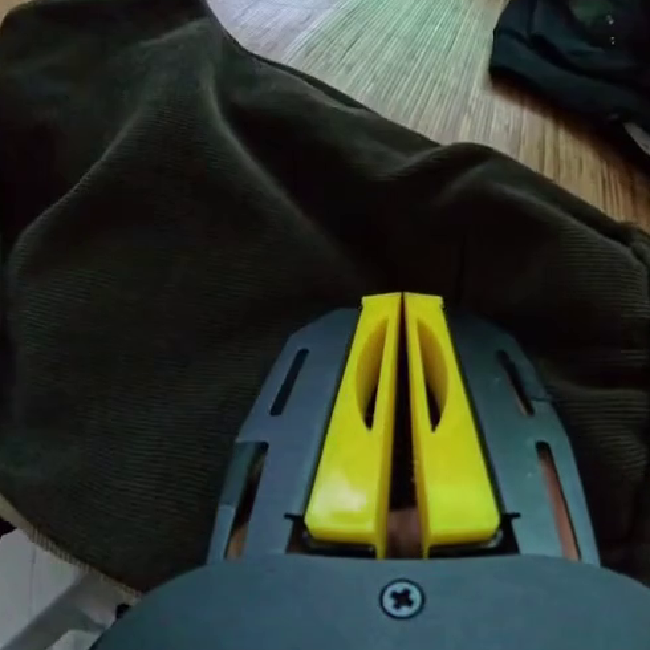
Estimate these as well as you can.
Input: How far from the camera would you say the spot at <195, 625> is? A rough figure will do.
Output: 0.04 m
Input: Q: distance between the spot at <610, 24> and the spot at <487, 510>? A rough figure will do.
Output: 0.51 m
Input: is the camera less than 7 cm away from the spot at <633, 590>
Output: yes
